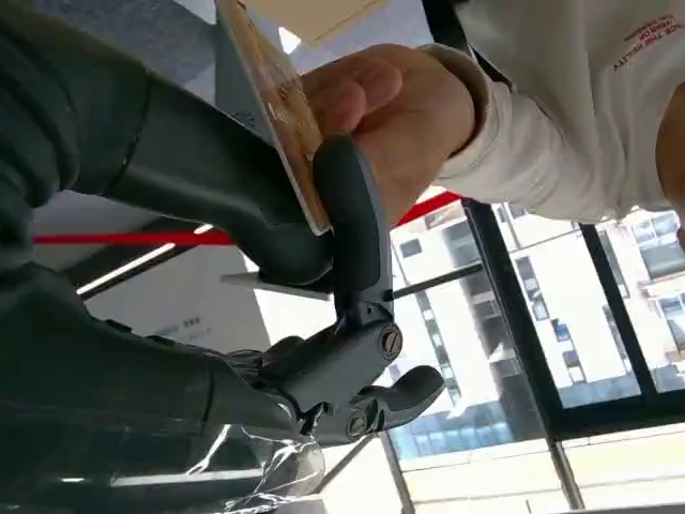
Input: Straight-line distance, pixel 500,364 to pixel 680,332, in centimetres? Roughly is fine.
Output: Around 123 centimetres.
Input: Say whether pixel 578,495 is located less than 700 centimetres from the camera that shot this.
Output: Yes.
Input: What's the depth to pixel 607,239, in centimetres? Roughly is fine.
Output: Around 302 centimetres.
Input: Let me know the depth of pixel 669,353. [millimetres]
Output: Around 2841 millimetres.
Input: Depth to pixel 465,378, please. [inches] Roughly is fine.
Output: Around 147 inches.
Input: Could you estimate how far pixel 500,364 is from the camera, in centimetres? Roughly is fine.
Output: Around 358 centimetres.
